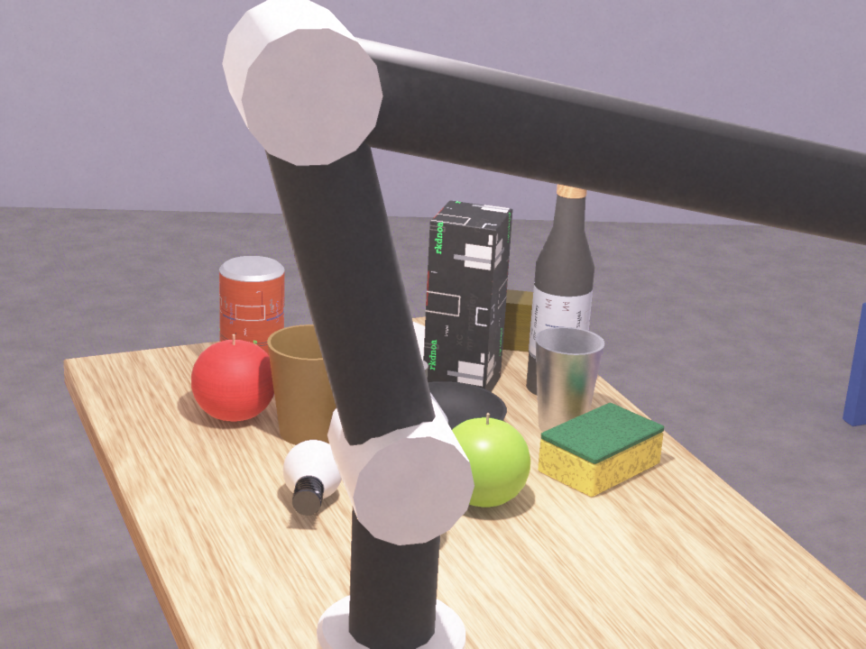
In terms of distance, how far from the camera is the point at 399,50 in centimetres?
90.5

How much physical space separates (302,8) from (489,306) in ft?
1.996

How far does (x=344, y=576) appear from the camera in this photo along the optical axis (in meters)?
1.198

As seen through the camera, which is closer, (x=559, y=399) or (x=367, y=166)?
(x=367, y=166)

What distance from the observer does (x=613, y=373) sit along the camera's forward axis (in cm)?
309.5

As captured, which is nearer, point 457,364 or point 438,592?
point 438,592

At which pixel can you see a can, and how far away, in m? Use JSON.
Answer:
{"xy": [251, 299], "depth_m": 1.474}

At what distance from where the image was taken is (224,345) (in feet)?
4.666

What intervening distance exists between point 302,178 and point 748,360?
2427 millimetres

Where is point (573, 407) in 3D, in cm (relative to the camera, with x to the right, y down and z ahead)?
(13.6, 8.1, 142.7)

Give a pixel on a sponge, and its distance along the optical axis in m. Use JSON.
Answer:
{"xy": [600, 449], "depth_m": 1.337}

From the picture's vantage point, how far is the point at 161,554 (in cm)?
121.5

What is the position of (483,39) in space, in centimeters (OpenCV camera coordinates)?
(12.9, -73.6, 378.9)

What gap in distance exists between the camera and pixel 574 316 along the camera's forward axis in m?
1.487

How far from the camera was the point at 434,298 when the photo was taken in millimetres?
1474

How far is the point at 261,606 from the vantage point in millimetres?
1153

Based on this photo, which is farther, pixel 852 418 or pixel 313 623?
pixel 852 418

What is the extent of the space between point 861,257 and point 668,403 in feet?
3.700

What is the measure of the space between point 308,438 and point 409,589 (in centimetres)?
38.9
